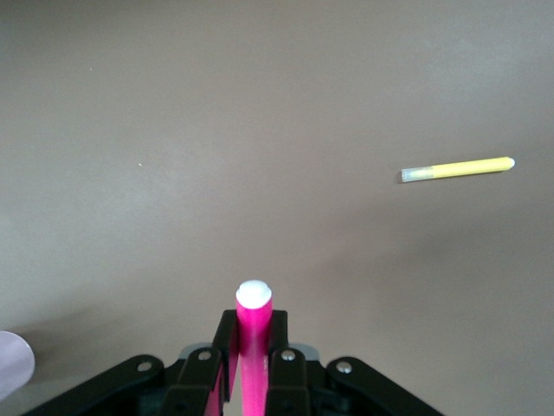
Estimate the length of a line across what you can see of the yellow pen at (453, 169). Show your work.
Physical span ≈ 13.5 cm
Edge pixels: (402, 176), (515, 162)
Apparent span = √((515 − 402)² + (176 − 162)²) = 114 px
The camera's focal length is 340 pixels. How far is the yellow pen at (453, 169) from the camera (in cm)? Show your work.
Distance from the camera = focal length × physical span / apparent span = 340 × 13.5 / 114 = 40.3 cm
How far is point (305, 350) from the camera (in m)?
0.131
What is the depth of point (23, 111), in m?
0.420
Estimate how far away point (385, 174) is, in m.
0.413
